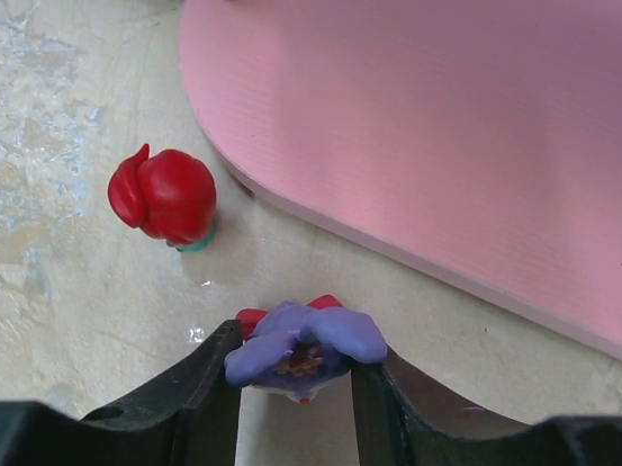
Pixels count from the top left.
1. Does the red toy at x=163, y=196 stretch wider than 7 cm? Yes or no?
No.
